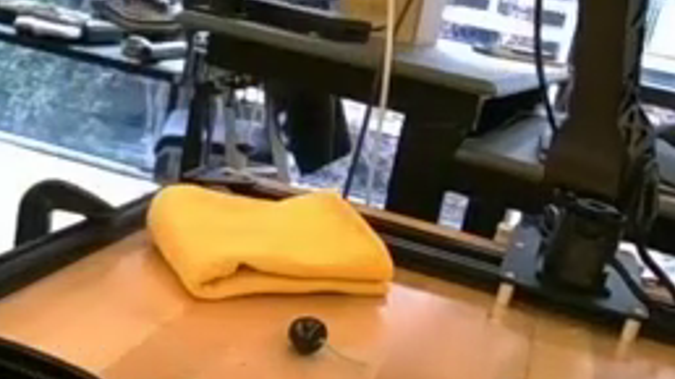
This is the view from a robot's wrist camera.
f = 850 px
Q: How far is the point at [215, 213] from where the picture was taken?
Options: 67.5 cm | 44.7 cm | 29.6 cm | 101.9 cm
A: 67.5 cm
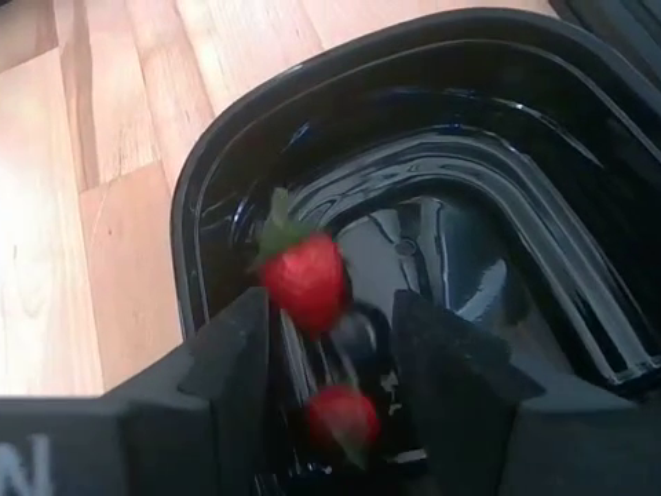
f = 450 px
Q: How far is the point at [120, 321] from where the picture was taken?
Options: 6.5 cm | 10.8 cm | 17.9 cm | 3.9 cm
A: 17.9 cm
